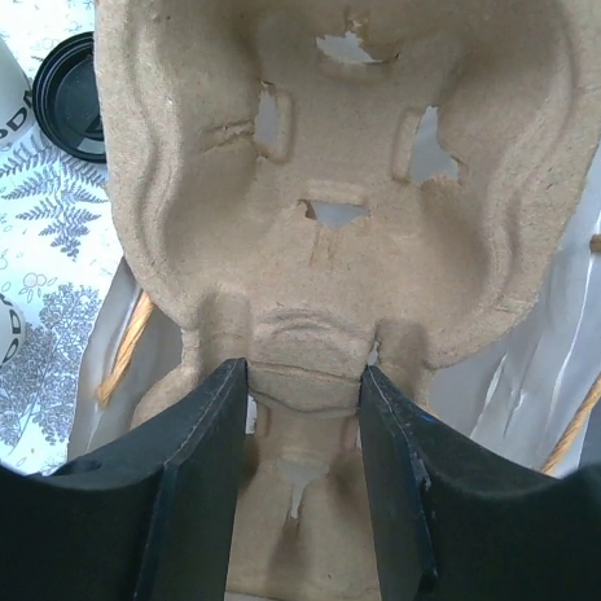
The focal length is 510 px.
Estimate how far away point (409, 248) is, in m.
0.146
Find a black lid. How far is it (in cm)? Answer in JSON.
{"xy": [65, 95], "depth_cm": 37.0}
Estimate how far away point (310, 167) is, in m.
0.151
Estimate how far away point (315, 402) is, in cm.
14.2
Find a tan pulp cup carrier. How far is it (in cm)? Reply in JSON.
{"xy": [437, 268], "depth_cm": 13.8}
